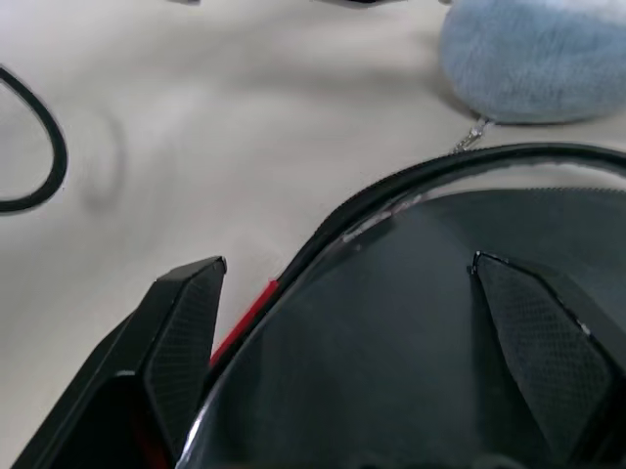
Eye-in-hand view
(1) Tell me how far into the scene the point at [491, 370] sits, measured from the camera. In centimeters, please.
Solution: I'd estimate 9.2 cm.
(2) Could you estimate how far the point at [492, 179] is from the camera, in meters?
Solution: It's 0.123 m away.
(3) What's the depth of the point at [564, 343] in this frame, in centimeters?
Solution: Roughly 6.7 cm from the viewpoint.
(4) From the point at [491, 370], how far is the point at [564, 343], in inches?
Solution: 1.1 in or so.
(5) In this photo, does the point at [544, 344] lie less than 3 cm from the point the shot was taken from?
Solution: No
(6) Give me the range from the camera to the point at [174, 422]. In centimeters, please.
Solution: The camera is 6.6 cm from the point at [174, 422].
